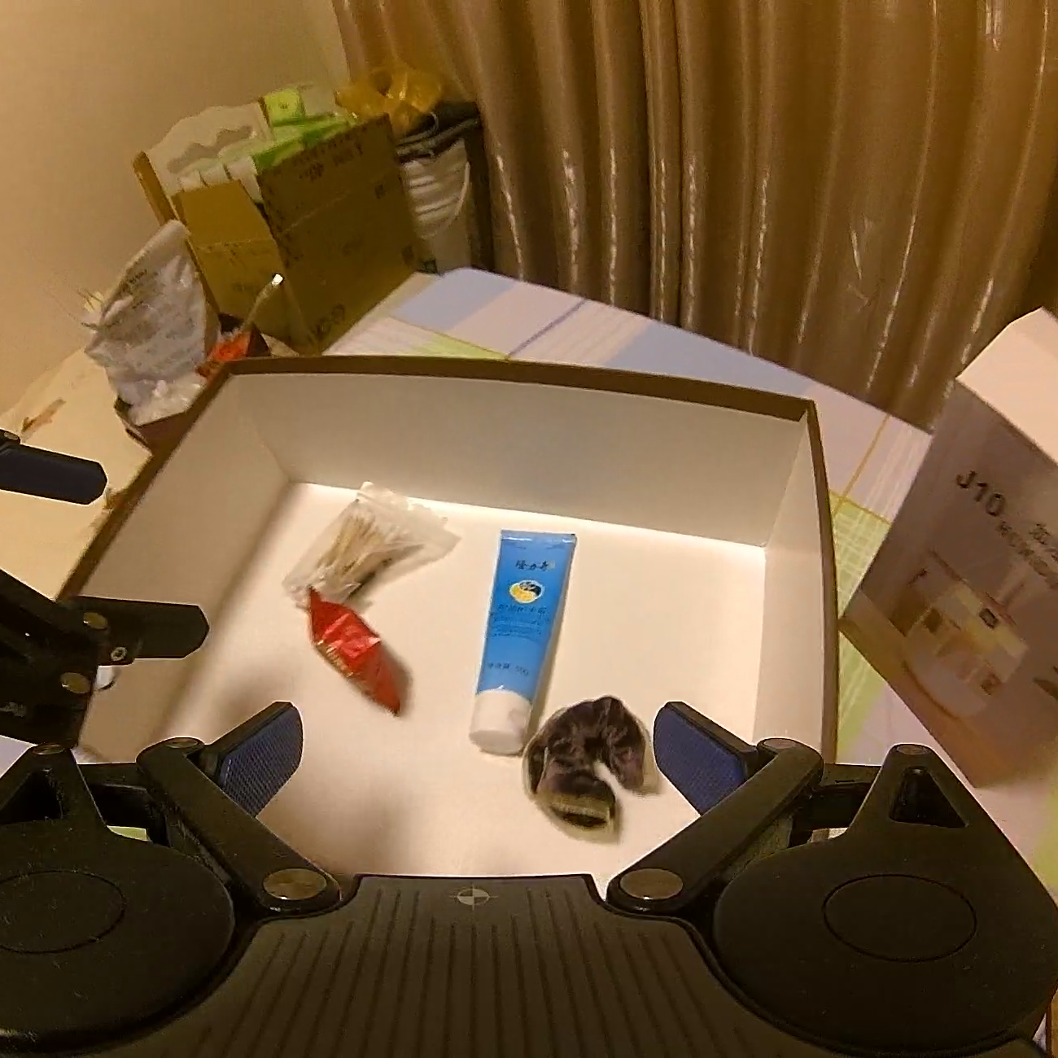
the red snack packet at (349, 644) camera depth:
30.7cm.
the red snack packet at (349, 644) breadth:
2.7cm.
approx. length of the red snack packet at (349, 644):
6.6cm.
